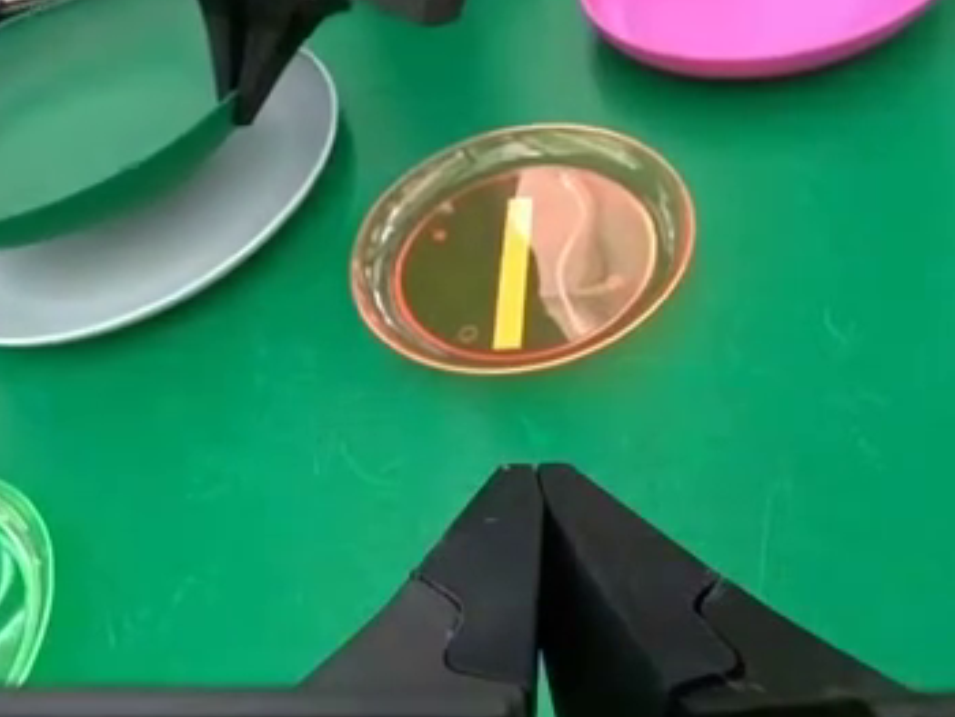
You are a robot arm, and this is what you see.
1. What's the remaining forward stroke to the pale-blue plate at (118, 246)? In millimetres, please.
379
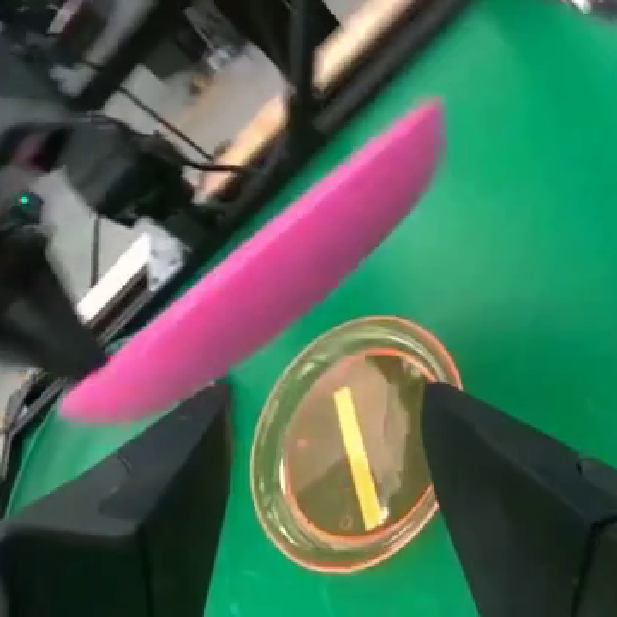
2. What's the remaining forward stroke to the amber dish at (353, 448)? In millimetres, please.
190
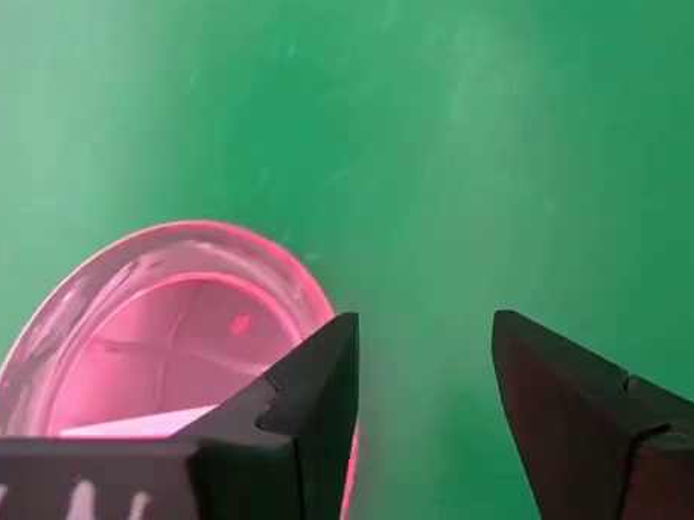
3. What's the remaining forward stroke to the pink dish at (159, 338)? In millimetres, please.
70
